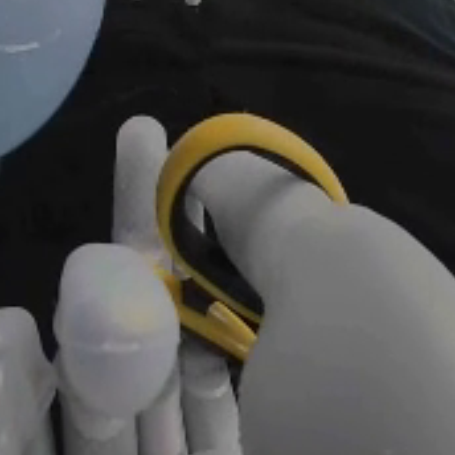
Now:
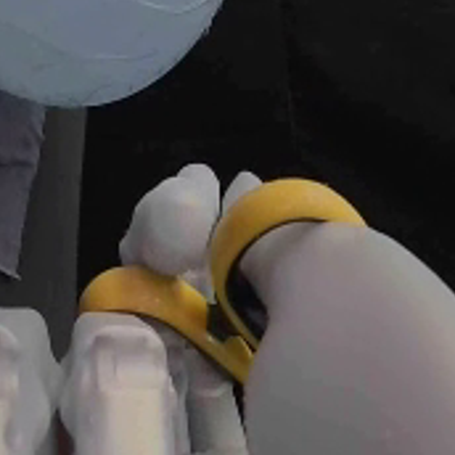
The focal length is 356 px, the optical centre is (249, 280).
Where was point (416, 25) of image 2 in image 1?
[348, 114]
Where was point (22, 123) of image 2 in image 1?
out of view
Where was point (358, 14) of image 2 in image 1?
[289, 108]
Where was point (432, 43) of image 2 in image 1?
[364, 131]
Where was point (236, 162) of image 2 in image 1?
hidden
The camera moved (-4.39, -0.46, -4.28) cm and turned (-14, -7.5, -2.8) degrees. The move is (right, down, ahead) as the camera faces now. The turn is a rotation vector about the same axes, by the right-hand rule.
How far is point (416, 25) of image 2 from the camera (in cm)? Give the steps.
Same point in image 1: (348, 114)
Lens distortion: too large to triangulate
Depth by eye ≈ 80.2 cm
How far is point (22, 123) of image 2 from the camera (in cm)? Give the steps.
Same point in image 1: out of view, so can't triangulate
Depth by eye ≈ 24.2 cm
